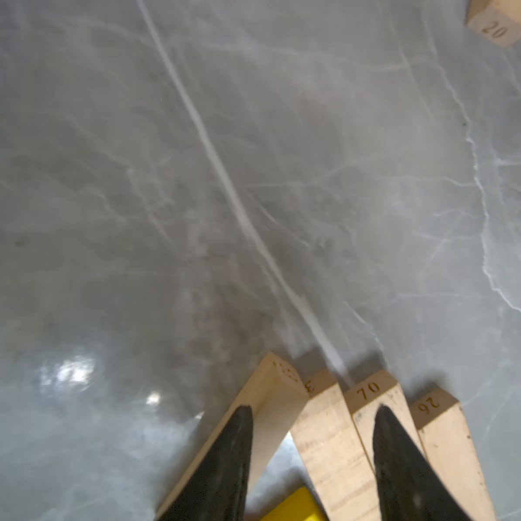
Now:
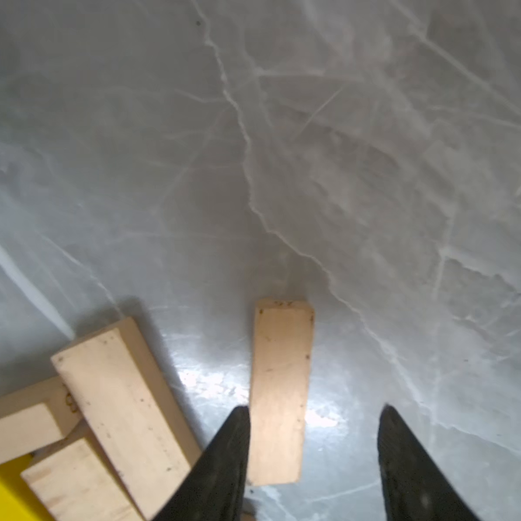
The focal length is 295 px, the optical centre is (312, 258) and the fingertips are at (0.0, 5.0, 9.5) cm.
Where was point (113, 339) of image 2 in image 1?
[397, 394]
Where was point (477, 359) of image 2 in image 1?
out of view
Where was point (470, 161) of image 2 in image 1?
out of view
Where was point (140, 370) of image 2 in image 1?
[412, 417]
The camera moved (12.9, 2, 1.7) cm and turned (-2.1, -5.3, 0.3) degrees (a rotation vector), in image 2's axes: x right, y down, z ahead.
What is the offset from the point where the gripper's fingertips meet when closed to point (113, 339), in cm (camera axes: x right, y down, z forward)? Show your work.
Match in image 1: (397, 394)
Lens distortion: small
With the camera's turn undone = (397, 394) rotated by (2.1, 5.3, -0.3) degrees = (426, 385)
Parallax in x = 426 - 113 = 313 px
Pixels from centre = 426 - 312 = 114 px
Depth = (focal length · move right - pixels from centre · move ahead) / parallax = (295 · 12.9 - 114 · 1.7) / 313 = (3805.5 - 193.8) / 313 = 3611.7 / 313 = 11.5 cm
Right of the camera ≈ -7.7 cm
Down from the camera ≈ 3.0 cm
From the fingertips = (right, down, depth) - fingertips = (-7.7, 3.0, 11.5) - (0.0, 5.0, 9.5) = (-7.7, -2.0, 2.0) cm
Would the fingertips close on that exact spot? no
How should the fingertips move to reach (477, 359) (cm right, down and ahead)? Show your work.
Match in image 1: out of view, so can't triangulate
Estimated depth ≈ 16.1 cm
Right of the camera ≈ 9.0 cm
Down from the camera ≈ 5.2 cm
From the fingertips = (right, down, depth) - fingertips = (9.0, 5.2, 16.1) - (0.0, 5.0, 9.5) = (9.0, 0.2, 6.6) cm
Would the fingertips close on that exact spot? no
